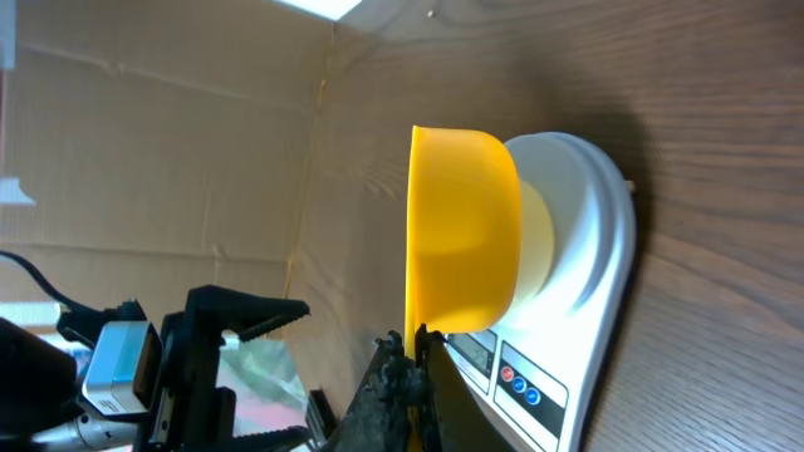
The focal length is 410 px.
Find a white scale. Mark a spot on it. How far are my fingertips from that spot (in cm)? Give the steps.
Where the fingertips would meet: at (397, 373), depth ≈ 9.5 cm
White scale: at (529, 362), depth ≈ 29.2 cm
Forward = object depth − fingertip depth = 29.2 − 9.5 = 19.7 cm
Right of the fingertips ≈ 9.5 cm
Down from the fingertips ≈ 6.5 cm
Total distance = √(forward² + right² + down²) = √(19.7² + 9.5² + 6.5²) = 22.8 cm
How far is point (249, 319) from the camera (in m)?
0.321
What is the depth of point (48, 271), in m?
0.863
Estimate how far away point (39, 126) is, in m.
0.798
